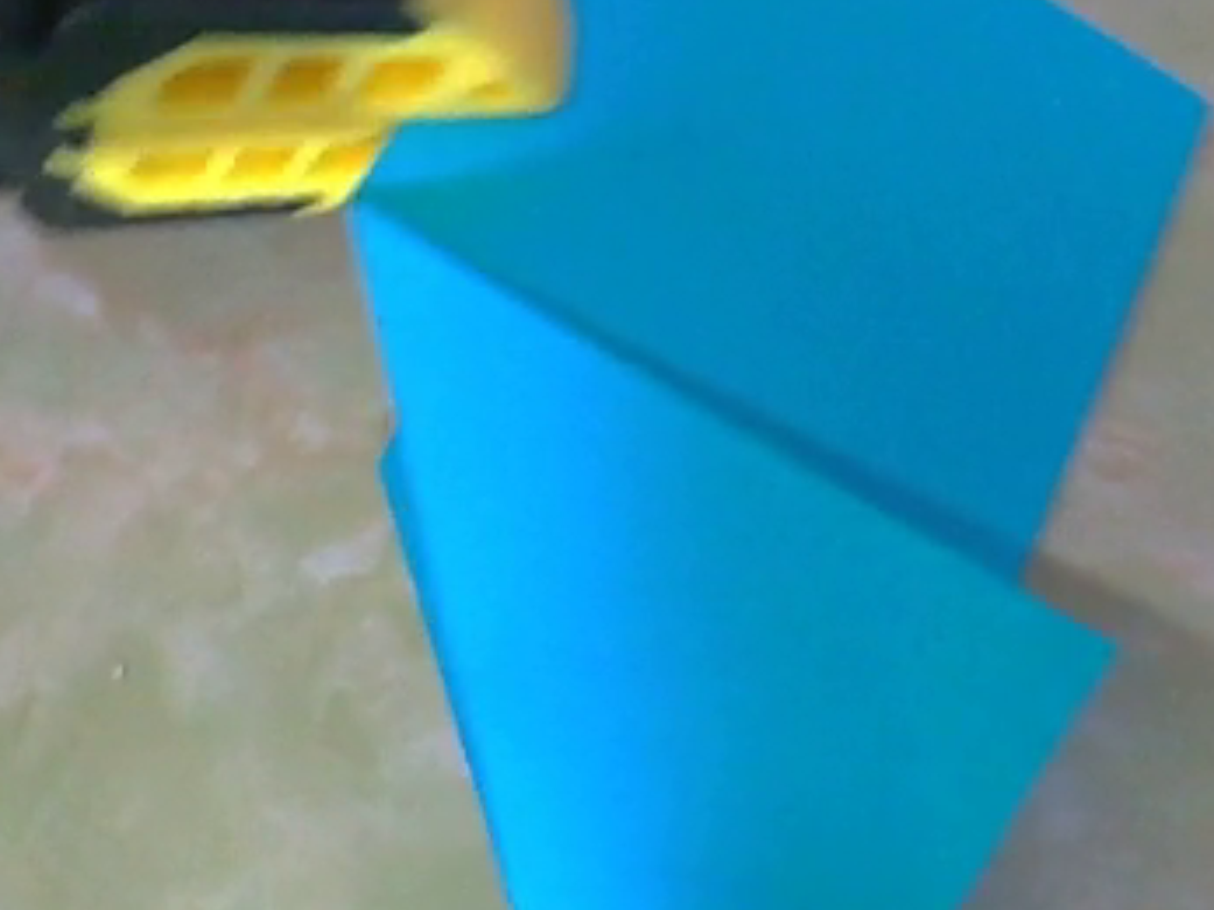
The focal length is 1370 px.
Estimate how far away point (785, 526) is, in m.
0.154
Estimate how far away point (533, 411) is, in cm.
16.1
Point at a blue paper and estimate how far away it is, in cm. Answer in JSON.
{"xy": [848, 183], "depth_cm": 18.9}
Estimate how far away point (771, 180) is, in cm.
18.6
